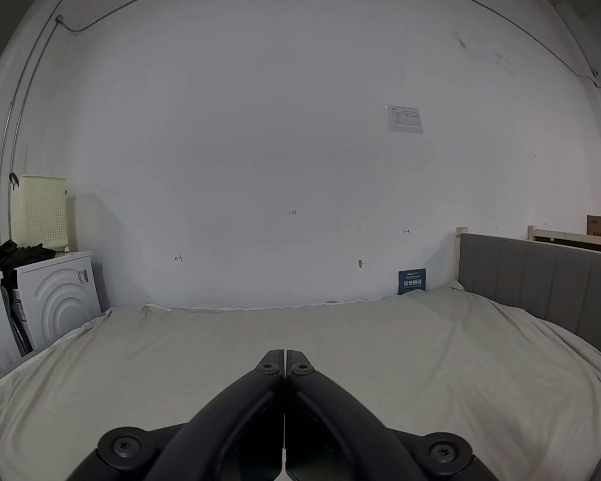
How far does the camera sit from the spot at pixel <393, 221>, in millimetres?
That's 1181 millimetres.
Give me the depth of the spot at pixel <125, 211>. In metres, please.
I'd estimate 1.131 metres.
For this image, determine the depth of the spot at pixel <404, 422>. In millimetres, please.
Somewhere near 351 millimetres.
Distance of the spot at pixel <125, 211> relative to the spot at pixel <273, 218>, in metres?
Straight line: 0.911 metres.
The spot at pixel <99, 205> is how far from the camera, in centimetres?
112.2 centimetres.
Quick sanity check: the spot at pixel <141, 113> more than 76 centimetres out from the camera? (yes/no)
yes
